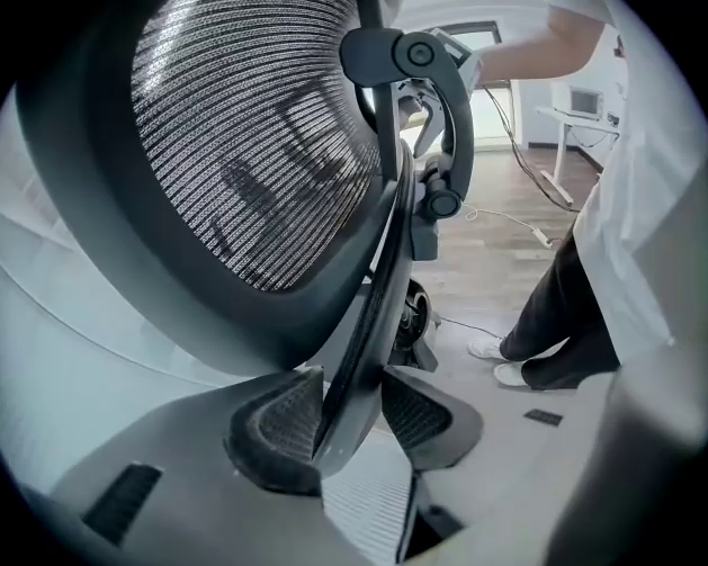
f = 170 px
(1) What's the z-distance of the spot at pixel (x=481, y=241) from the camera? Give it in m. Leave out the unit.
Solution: 1.32
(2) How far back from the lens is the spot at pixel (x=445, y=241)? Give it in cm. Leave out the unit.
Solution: 148
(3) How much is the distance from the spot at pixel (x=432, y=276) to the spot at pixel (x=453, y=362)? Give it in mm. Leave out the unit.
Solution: 709
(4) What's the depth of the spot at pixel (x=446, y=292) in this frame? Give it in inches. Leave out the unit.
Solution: 49
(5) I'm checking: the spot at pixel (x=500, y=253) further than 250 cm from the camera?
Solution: Nope.
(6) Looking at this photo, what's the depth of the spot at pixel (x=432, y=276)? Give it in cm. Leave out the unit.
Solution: 136
